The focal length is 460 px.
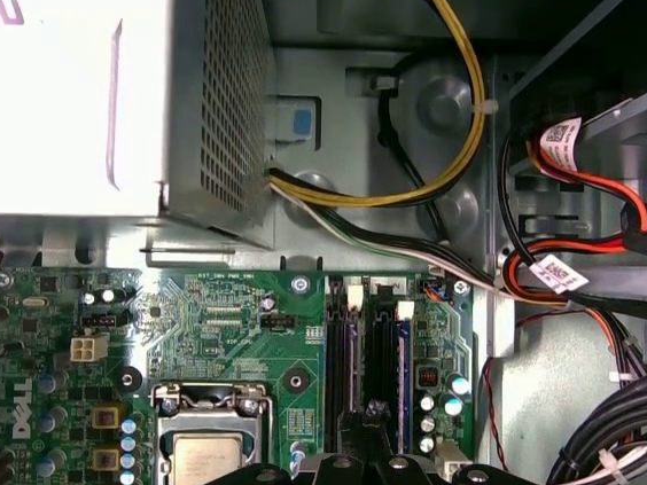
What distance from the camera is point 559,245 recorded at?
6.43 inches

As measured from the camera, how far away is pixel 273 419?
201mm

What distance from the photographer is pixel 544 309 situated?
0.221m

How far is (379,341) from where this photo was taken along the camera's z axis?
195 millimetres

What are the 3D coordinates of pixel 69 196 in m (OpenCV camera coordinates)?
(-0.036, -0.007, 0.066)

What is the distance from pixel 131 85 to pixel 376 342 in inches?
6.05

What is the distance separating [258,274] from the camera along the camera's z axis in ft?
0.678

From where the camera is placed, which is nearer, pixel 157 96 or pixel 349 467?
pixel 157 96

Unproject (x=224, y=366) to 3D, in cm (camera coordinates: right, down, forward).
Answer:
(-4.5, 5.6, 20.4)

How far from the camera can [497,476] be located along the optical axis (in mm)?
103

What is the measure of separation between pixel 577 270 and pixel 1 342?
236 millimetres

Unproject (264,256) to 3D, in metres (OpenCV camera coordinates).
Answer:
(-0.028, 0.007, 0.215)

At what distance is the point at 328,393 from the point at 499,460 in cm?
9.1

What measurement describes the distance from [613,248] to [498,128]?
0.300 feet

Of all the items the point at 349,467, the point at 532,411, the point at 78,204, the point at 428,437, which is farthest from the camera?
the point at 532,411

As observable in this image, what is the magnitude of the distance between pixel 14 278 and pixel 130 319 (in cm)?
5.5

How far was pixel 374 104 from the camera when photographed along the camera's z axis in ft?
0.728

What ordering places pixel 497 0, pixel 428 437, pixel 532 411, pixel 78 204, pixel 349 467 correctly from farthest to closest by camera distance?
1. pixel 532 411
2. pixel 428 437
3. pixel 497 0
4. pixel 349 467
5. pixel 78 204

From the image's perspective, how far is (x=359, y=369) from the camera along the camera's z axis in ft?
0.646

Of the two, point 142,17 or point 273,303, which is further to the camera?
point 273,303

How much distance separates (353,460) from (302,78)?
17.6 cm

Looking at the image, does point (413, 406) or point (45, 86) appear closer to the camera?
point (45, 86)

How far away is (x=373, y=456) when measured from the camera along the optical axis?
0.120 meters
